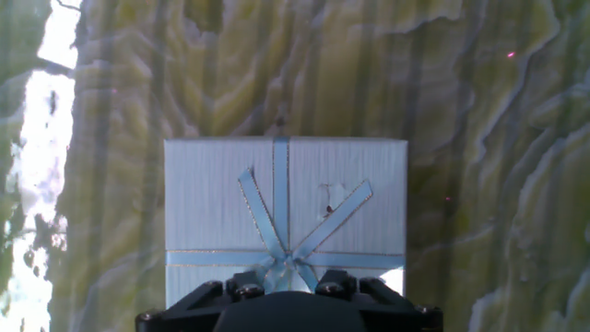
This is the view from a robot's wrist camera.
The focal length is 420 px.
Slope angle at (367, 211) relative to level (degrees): 0
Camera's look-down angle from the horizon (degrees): 86
